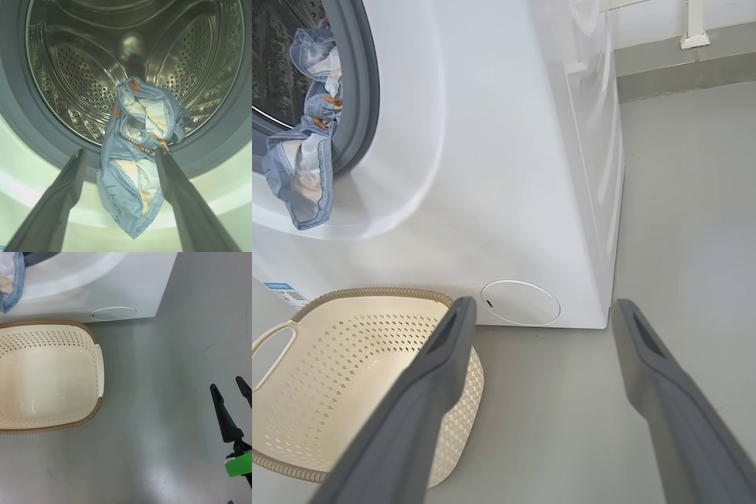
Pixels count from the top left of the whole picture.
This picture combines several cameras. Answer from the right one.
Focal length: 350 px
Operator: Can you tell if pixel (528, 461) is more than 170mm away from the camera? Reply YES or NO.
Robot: YES
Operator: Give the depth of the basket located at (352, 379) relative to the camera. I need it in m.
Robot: Looking through the camera, the basket located at (352, 379) is about 0.584m away.
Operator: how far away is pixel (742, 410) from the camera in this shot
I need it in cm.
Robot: The distance between the lens and pixel (742, 410) is 34.8cm.
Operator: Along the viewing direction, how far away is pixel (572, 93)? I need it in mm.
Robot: The distance from the camera to pixel (572, 93) is 288mm.
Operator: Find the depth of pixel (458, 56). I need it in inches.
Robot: Pixel (458, 56) is at a depth of 9.6in.
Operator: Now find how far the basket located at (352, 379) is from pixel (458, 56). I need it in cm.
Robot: The vector from pixel (458, 56) to the basket located at (352, 379) has a length of 53.4cm.
